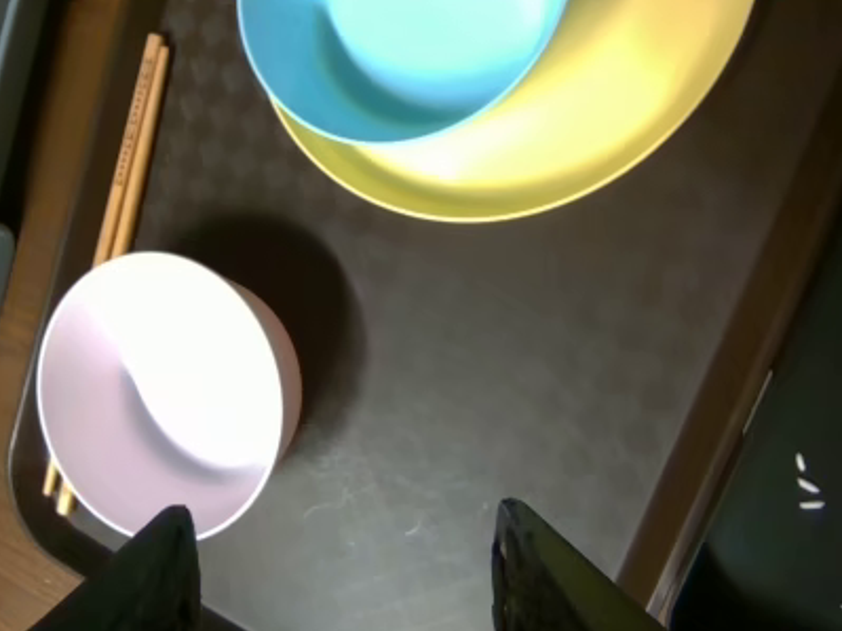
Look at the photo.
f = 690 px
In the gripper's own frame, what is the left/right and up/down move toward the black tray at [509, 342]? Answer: 7.0 cm right and 5.4 cm down.
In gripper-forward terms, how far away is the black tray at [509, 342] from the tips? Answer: 17.2 cm forward.
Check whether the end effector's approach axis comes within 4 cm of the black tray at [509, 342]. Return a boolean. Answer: False
